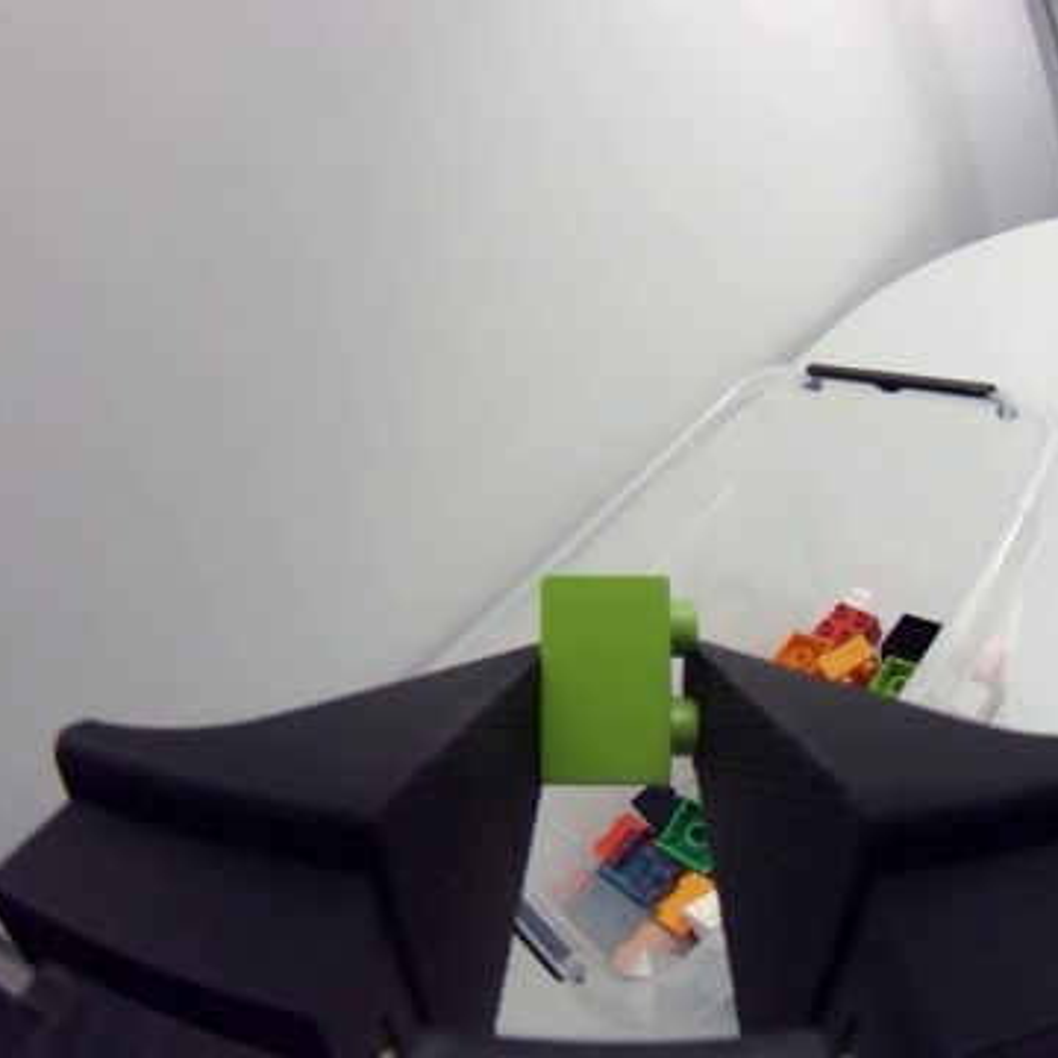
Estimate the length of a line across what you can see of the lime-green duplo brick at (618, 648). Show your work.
Physical size ≈ 3.1 cm
Edges: (618, 574), (618, 783)
Apparent size = 783 - 574 = 209 px
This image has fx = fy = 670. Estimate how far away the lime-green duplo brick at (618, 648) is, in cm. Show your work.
Depth = focal length · physical size / apparent size = 670 · 3.1 / 209 = 9.9 cm
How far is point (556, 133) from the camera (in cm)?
52.3
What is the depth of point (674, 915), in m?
0.26
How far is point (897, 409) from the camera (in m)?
0.30
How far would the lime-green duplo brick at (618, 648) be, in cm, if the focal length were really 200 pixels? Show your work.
Depth = focal length · physical size / apparent size = 200 · 3.1 / 209 = 3.0 cm
